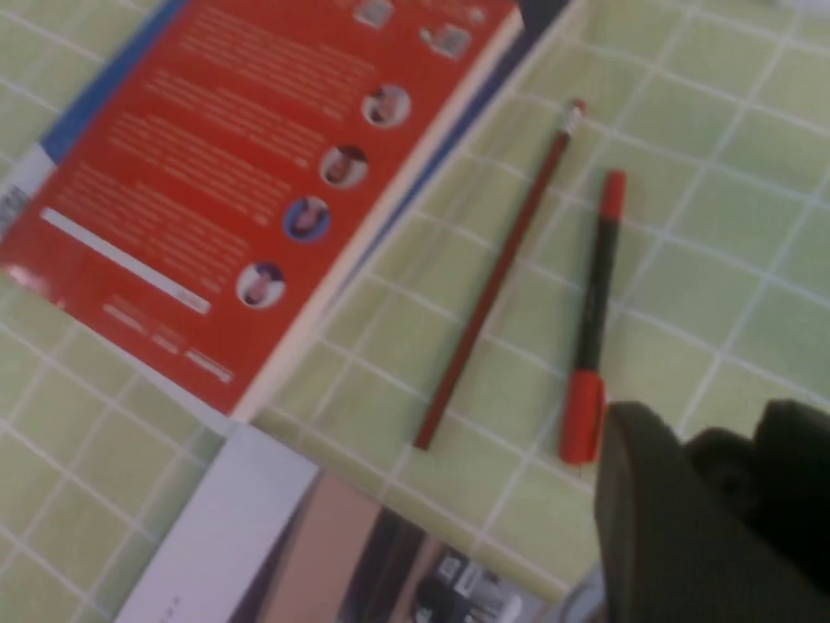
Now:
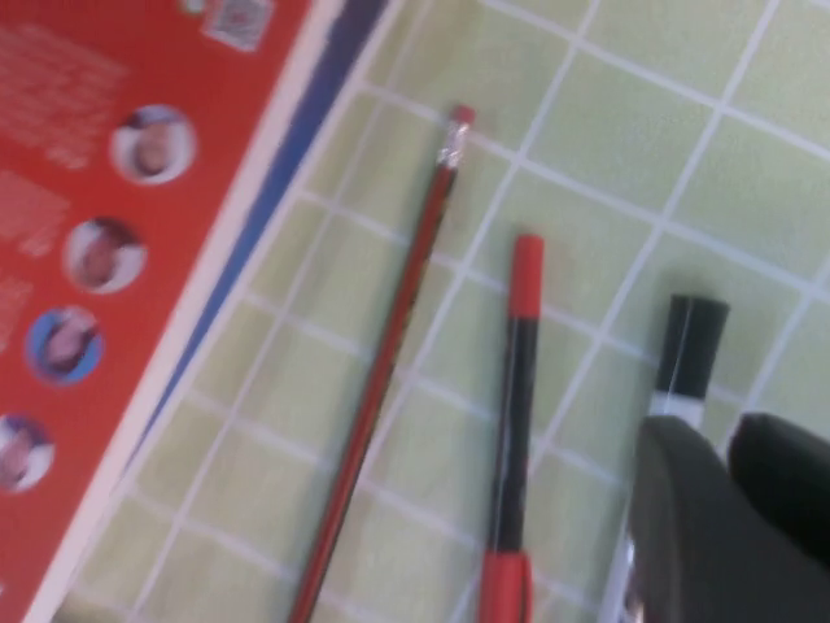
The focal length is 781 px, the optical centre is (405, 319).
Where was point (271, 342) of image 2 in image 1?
[434, 242]
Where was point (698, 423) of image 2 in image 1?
[730, 286]
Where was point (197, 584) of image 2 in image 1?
[359, 401]
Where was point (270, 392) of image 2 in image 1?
[428, 273]
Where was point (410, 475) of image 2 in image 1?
[520, 329]
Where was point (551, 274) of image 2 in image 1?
[630, 199]
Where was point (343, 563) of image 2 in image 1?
[465, 389]
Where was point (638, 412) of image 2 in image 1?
[691, 283]
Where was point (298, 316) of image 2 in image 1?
[454, 226]
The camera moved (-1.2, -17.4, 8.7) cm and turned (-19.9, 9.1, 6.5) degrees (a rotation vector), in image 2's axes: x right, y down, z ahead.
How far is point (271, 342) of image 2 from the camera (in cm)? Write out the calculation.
Same point in image 1: (434, 242)
Lens distortion: small
With the camera's turn undone = (434, 242) rotated by (19.9, -9.1, -6.5) degrees = (278, -52)
Parallax in y = -52 - 342 = -394 px
Pixels from centre = -52 - 319 = -371 px
Depth = (focal length · move down - pixels from centre · move ahead) / parallax = (781 · (-17.4) - (-371) · 8.7) / (-394) = (-13589.4 - (-3227.7)) / (-394) = -10361.7 / (-394) = 26.3 cm
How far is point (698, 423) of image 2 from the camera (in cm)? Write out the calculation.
Same point in image 1: (730, 286)
Lens distortion: small
With the camera's turn undone = (730, 286) rotated by (19.9, -9.1, -6.5) degrees = (591, -24)
Parallax in y = -24 - 423 = -447 px
Pixels from centre = -24 - 319 = -343 px
Depth = (focal length · move down - pixels from centre · move ahead) / parallax = (781 · (-17.4) - (-343) · 8.7) / (-447) = (-13589.4 - (-2984.1)) / (-447) = -10605.3 / (-447) = 23.7 cm
